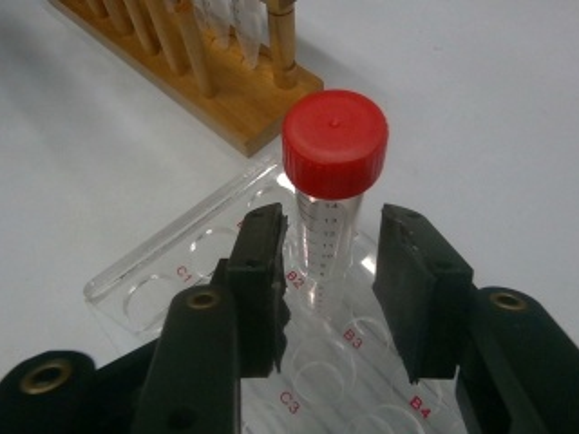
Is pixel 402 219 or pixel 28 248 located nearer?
pixel 402 219

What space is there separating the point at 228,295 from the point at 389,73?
239 millimetres

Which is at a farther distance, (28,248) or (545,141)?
(545,141)

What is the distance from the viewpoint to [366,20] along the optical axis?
0.297 meters

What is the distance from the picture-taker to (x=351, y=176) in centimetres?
7.4

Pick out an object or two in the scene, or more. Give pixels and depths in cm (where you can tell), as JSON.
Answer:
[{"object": "red-capped tube", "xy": [335, 143], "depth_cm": 7.3}, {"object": "clear plastic rack", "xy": [172, 272]}]

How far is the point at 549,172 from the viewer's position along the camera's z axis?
0.222 m

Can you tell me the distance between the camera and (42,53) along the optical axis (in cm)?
28.9

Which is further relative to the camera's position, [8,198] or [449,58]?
[449,58]

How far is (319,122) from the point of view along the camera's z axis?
0.250 ft

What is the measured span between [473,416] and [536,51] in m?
0.294

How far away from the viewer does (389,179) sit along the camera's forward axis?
223 mm

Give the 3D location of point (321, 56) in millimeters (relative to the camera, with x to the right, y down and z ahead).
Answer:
(23, -114, 278)

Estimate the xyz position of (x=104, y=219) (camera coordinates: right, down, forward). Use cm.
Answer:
(-10.1, 0.1, 21.5)

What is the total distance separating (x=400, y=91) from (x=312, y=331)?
0.559ft

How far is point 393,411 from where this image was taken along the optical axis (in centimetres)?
16.1

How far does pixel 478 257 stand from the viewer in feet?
0.646

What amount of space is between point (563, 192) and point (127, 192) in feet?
0.799
